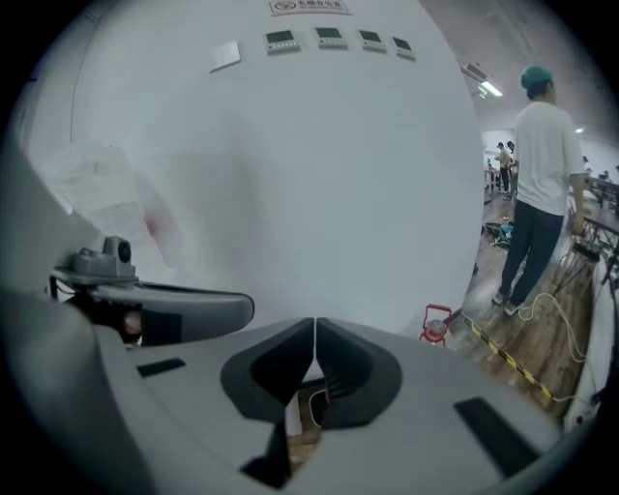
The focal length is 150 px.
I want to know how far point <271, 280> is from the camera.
About 40.4 cm from the camera.

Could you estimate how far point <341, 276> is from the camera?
It's roughly 43.8 cm from the lens.

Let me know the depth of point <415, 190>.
It's about 37.7 cm away.

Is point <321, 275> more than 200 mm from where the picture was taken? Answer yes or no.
yes

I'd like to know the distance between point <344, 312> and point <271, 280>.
Straight line: 28.8 cm.

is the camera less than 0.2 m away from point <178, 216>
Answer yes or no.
no

